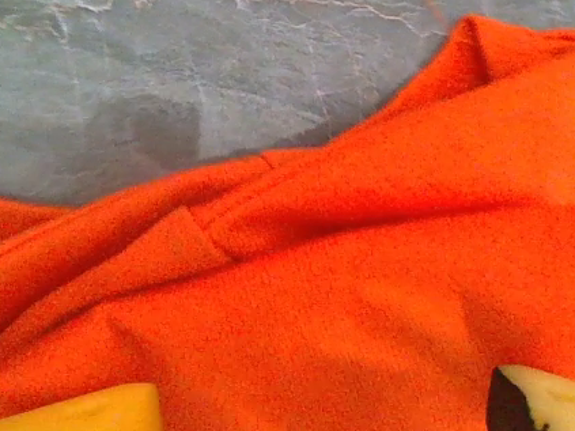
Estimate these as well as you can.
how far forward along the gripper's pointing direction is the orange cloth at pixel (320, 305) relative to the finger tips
0.4in

